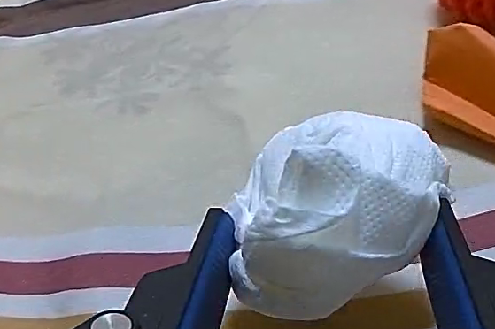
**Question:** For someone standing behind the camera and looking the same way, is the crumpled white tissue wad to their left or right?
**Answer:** Right

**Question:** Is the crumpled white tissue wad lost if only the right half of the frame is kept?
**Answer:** No

